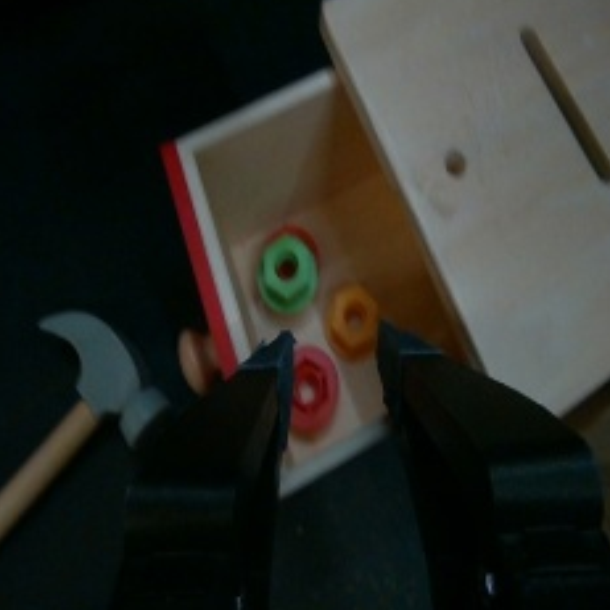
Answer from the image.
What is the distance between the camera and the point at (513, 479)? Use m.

It's about 0.070 metres away.

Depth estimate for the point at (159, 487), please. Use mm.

Close to 72 millimetres.

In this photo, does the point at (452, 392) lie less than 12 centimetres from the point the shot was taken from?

yes

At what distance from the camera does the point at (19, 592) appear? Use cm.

Its depth is about 22.7 centimetres.

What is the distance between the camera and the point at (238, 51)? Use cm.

Around 31.4 centimetres.

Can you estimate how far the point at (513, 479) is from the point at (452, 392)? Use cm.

Around 2.4 centimetres.

